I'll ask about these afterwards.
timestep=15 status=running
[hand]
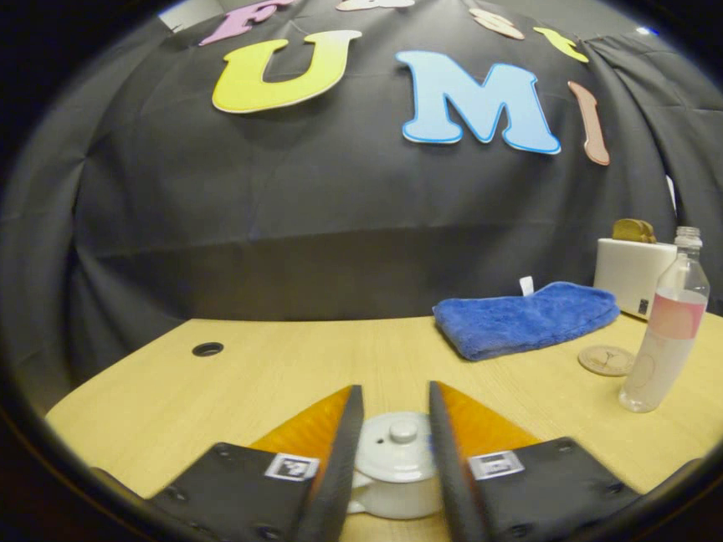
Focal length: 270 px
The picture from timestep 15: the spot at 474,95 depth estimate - 416 millimetres
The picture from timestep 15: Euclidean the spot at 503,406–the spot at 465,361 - 114 millimetres
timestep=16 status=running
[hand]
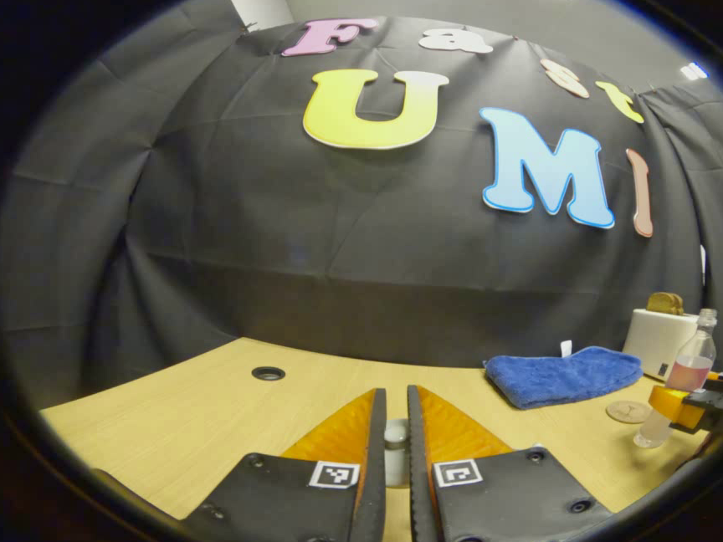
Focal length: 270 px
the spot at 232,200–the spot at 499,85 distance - 790 millimetres
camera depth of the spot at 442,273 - 512 millimetres
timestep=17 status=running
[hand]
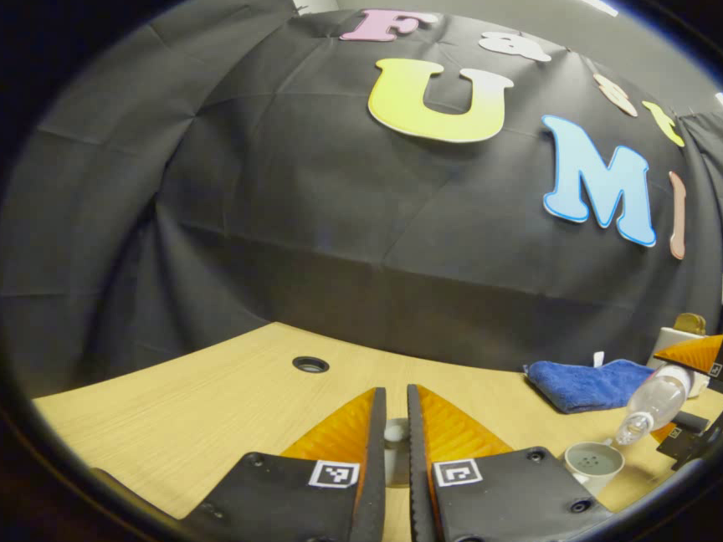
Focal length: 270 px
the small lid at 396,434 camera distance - 95 millimetres
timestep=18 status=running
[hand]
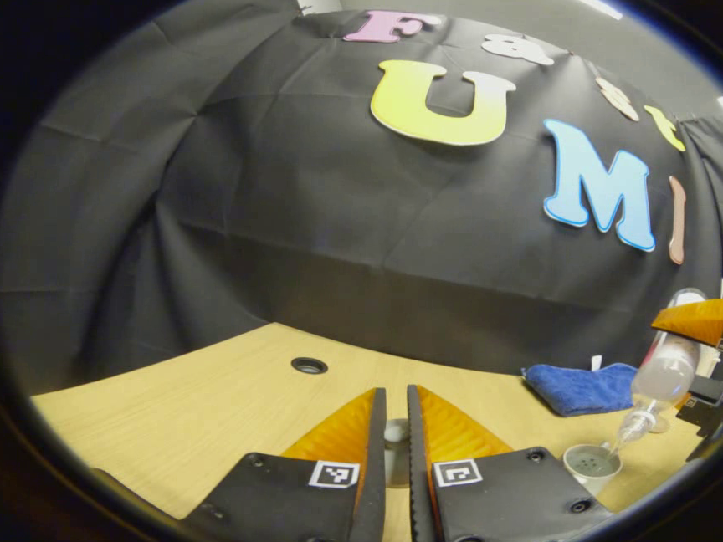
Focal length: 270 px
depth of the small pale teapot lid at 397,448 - 86 millimetres
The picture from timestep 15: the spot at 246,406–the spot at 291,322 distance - 298 millimetres
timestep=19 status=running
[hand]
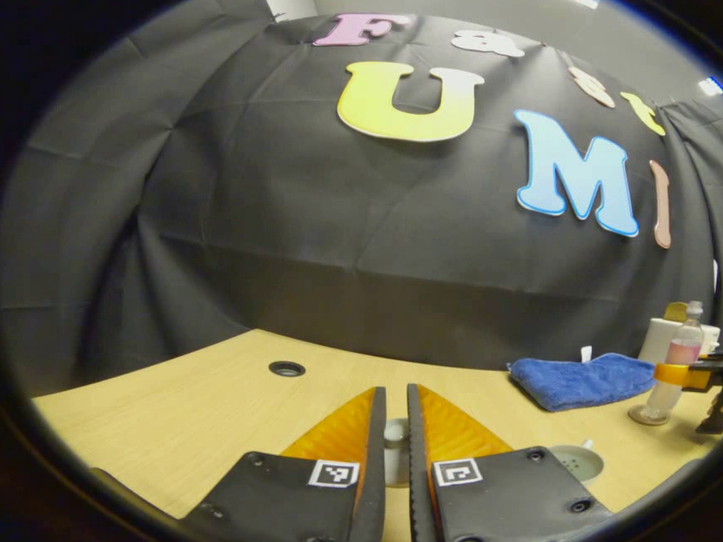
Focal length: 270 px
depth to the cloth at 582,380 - 321 millimetres
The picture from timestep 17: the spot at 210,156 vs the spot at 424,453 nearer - The spot at 424,453
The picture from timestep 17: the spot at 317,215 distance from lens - 520 millimetres
